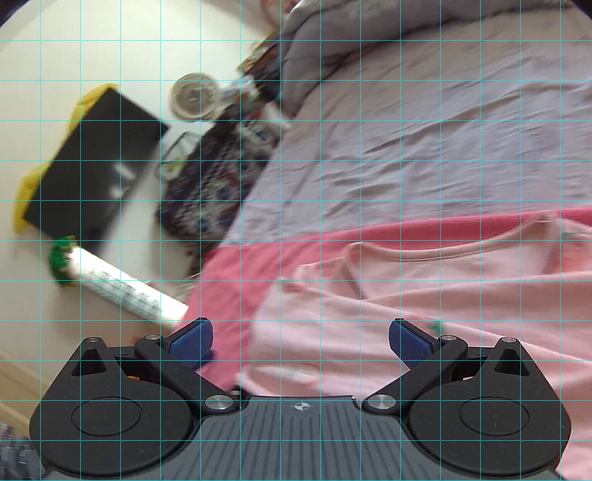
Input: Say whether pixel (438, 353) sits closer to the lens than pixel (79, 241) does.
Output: Yes.
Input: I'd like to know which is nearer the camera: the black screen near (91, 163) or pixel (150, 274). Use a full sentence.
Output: Checking the black screen near (91, 163) against pixel (150, 274), the one with less depth is the black screen near (91, 163).
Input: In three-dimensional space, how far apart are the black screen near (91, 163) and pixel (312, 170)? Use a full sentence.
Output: The direct distance between the black screen near (91, 163) and pixel (312, 170) works out to 1.41 metres.
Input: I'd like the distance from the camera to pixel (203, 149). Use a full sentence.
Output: Pixel (203, 149) has a depth from the camera of 1.33 metres.
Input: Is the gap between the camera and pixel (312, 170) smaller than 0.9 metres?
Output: Yes.
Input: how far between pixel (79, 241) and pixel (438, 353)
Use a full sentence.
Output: The vector from pixel (79, 241) to pixel (438, 353) has a length of 1.66 metres.
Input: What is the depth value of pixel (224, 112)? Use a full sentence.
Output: The camera is separated from pixel (224, 112) by 1.29 metres.
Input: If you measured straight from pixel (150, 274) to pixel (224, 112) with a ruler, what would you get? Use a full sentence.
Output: The distance from pixel (150, 274) to pixel (224, 112) is 1.02 metres.
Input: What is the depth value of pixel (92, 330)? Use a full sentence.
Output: In this image, the depth of pixel (92, 330) is roughly 1.25 metres.
